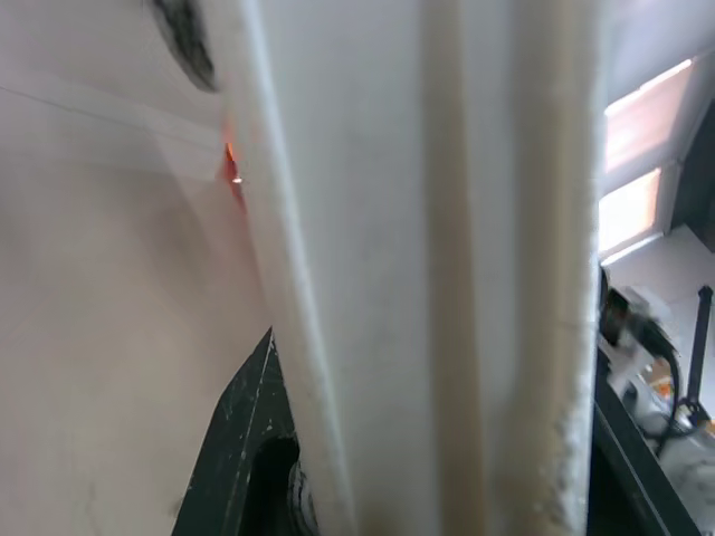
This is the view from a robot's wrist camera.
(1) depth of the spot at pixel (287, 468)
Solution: 64 mm.
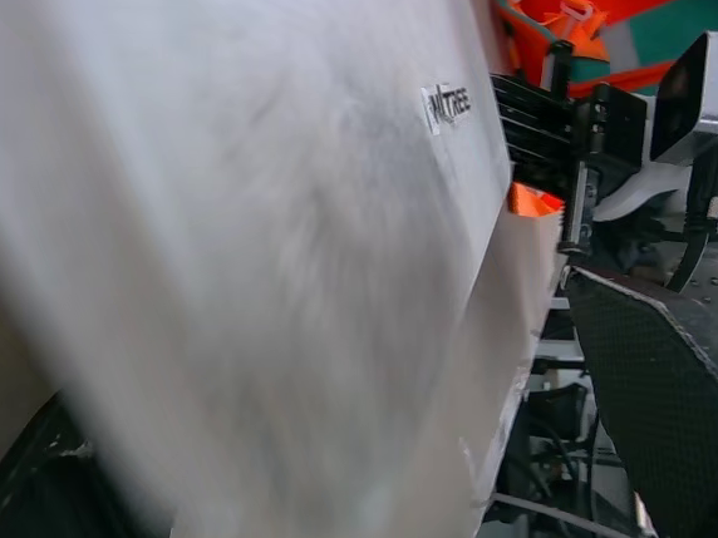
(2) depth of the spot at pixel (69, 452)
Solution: 63 mm.
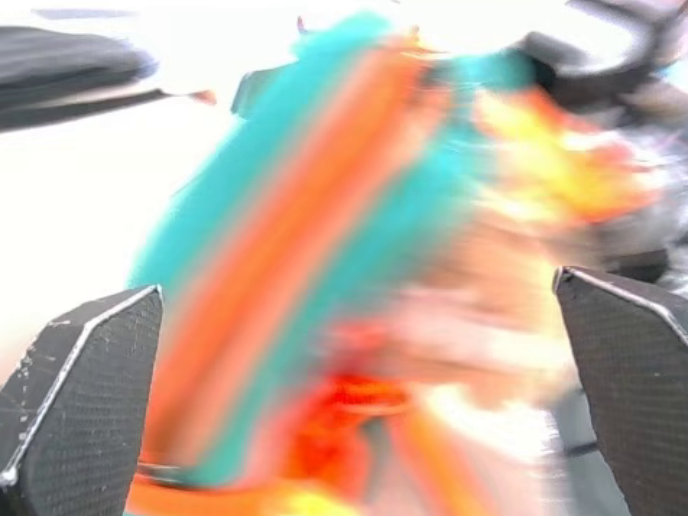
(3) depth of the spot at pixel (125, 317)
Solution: 82 mm.
